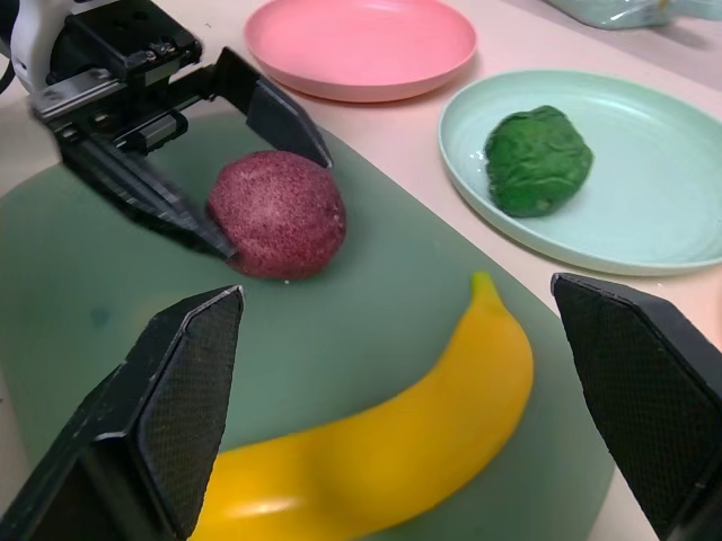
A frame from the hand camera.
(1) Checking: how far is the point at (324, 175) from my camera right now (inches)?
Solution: 7.7 in
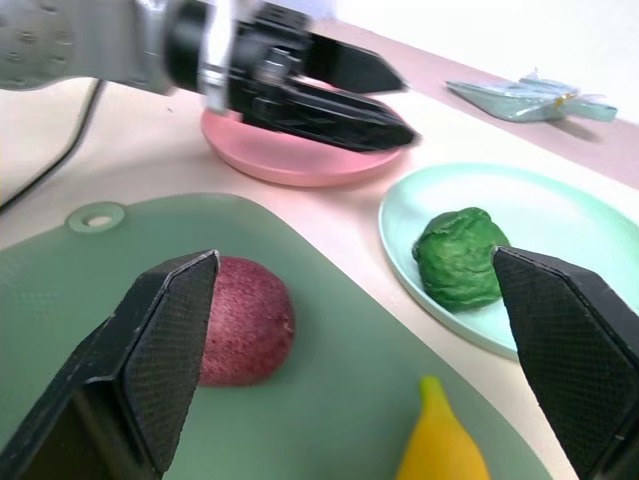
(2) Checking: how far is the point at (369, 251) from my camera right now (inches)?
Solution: 10.6 in
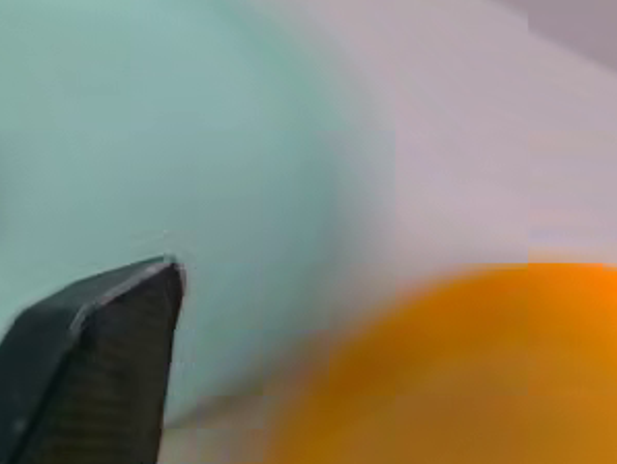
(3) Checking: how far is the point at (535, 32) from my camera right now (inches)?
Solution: 13.7 in
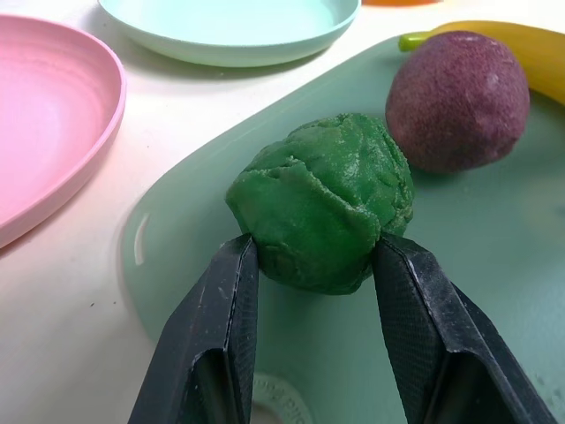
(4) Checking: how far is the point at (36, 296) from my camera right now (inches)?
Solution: 4.9 in
